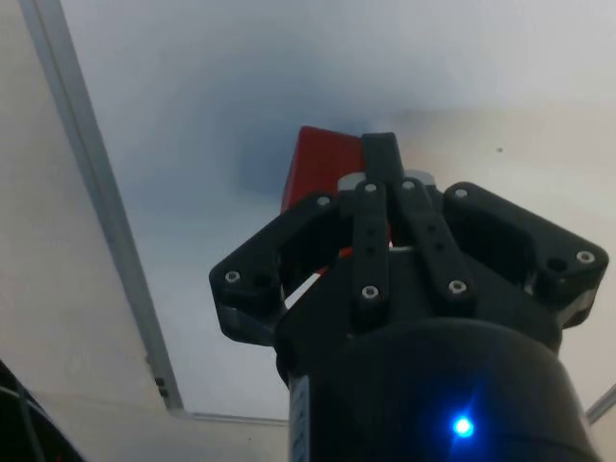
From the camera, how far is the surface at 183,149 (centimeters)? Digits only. 30.7
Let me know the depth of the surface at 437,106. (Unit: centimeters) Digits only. 27.3
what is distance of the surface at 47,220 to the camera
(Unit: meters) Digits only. 0.371
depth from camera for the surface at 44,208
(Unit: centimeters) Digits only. 36.1
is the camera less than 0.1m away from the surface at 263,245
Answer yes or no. no
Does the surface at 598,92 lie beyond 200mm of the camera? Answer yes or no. yes
